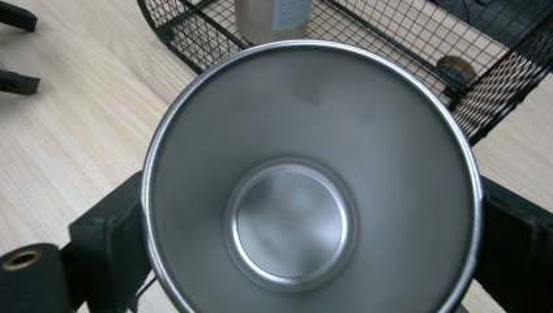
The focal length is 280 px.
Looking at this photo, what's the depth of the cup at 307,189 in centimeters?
I'd estimate 11.4 cm.

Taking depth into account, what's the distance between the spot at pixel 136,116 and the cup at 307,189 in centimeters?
roughly 25.2 cm

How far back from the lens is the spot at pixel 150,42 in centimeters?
Looks like 34.0 cm.

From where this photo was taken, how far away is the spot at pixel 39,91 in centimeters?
Around 30.6 cm.

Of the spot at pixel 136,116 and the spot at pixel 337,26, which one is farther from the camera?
The spot at pixel 337,26 is deeper.

